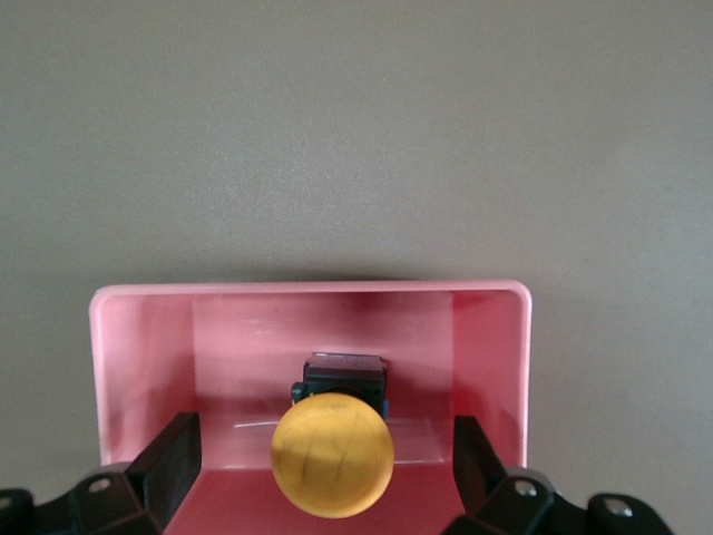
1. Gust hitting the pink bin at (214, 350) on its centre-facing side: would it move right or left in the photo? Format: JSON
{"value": "left"}
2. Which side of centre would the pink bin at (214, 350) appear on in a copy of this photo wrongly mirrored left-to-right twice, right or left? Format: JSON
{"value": "left"}
